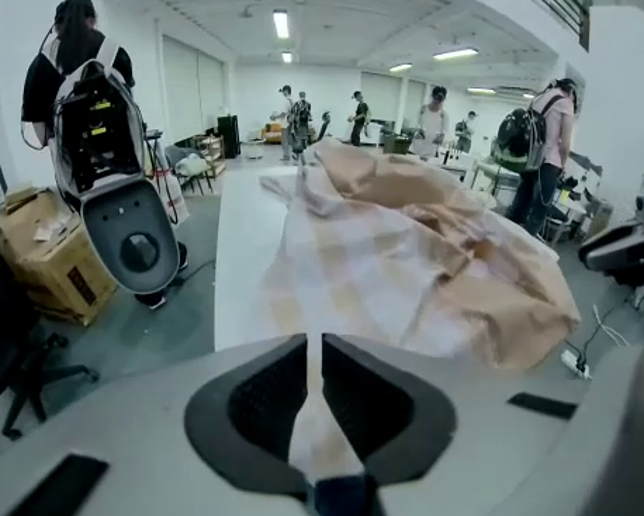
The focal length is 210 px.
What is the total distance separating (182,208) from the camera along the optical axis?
5.845 ft

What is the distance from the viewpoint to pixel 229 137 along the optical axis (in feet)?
14.92

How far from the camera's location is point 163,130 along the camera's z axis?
7.599 feet

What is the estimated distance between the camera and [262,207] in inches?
19.40

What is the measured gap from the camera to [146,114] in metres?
1.89

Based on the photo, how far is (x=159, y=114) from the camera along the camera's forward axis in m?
2.14

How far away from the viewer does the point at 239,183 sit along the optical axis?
24.22 inches

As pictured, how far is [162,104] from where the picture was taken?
213.9cm

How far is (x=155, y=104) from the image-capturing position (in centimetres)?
199.2
